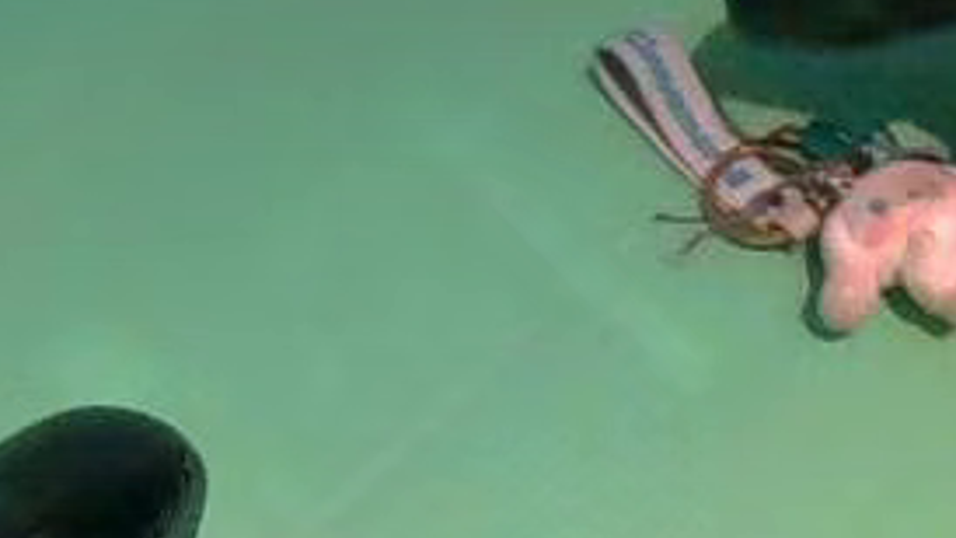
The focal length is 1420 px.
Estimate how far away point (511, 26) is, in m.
0.349
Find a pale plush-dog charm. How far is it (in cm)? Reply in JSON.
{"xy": [926, 228], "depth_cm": 29.6}
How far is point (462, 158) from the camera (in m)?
0.326
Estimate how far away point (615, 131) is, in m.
0.333
